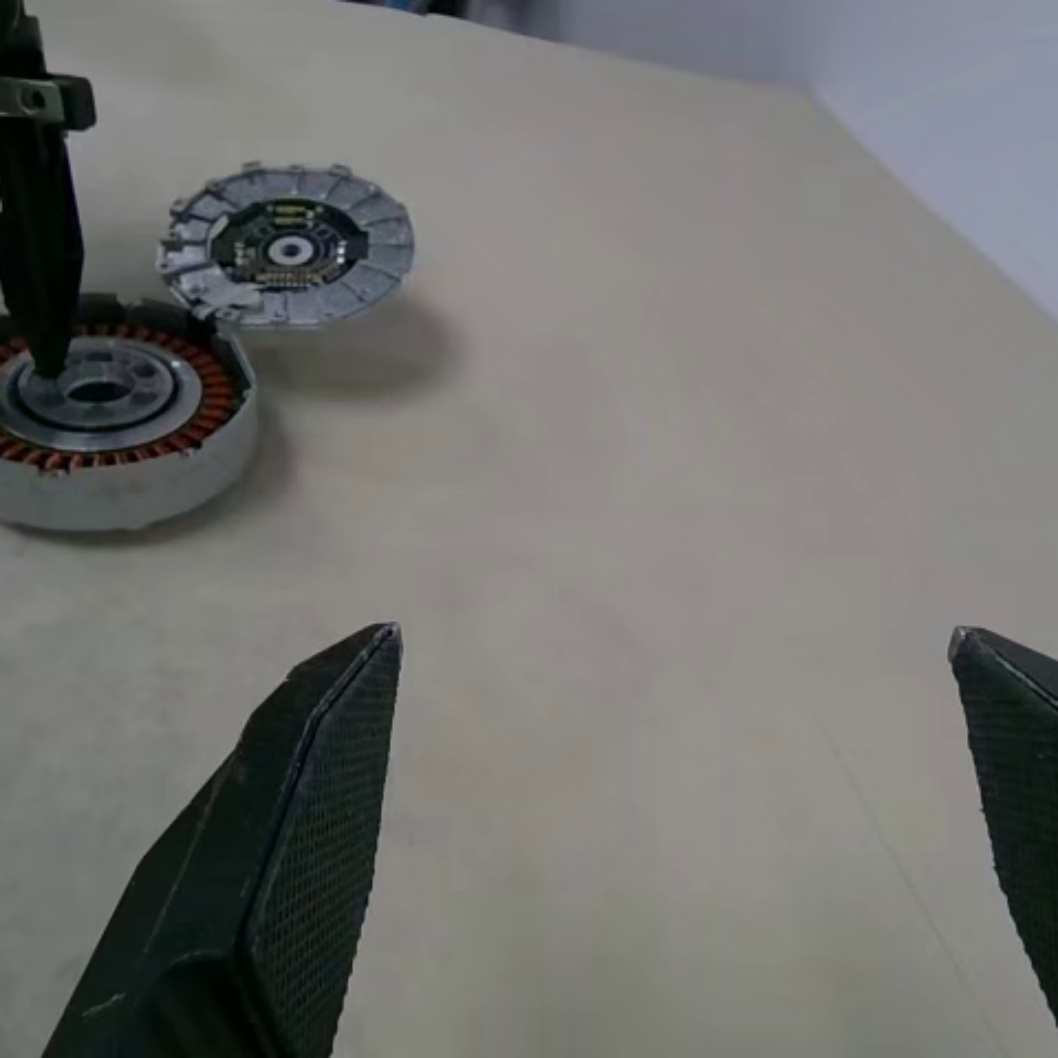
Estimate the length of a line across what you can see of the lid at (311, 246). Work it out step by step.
Actual size ≈ 8.2 cm
Endpoints: (164, 243), (413, 249)
Size in pixels = √((413 − 164)² + (249 − 243)²) = 249 px
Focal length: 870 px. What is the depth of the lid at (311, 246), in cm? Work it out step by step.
Depth = focal length × actual size / size in pixels = 870 × 8.2 / 249 = 28.7 cm
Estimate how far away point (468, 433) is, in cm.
30.3
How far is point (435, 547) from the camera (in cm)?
26.2
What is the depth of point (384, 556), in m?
0.26
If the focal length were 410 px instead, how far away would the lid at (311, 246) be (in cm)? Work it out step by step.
Depth = focal length × actual size / size in pixels = 410 × 8.2 / 249 = 13.5 cm
